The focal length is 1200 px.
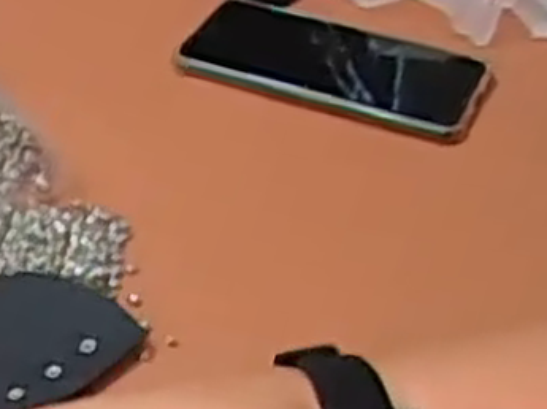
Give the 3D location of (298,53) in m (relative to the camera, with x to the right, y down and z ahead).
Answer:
(0.014, -0.083, 0.661)

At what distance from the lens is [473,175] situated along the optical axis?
2.330 feet

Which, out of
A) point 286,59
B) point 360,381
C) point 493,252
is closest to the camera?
point 360,381

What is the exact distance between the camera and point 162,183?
2.306 ft

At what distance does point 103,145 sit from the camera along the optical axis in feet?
2.24

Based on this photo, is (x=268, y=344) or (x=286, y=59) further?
(x=268, y=344)

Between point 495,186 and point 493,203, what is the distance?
13mm

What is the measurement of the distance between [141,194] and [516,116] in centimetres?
22.1

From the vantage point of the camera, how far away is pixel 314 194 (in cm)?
71.5

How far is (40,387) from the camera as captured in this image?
44.3 cm

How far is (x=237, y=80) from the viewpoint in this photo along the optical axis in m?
0.61

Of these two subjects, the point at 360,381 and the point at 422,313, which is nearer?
the point at 360,381

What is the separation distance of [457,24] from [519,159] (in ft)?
0.31

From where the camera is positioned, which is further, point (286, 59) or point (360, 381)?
point (286, 59)

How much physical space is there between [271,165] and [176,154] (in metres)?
0.06

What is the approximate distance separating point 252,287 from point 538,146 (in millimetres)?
189

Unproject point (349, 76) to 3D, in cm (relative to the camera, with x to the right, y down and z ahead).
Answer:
(4.2, -7.0, 65.9)

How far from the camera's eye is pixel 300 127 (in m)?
0.69

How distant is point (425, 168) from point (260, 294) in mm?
126

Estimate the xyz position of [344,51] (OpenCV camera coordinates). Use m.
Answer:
(0.039, -0.084, 0.657)

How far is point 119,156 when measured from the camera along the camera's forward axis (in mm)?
690

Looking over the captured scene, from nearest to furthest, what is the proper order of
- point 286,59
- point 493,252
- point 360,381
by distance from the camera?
point 360,381, point 286,59, point 493,252

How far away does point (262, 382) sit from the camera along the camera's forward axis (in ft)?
1.14
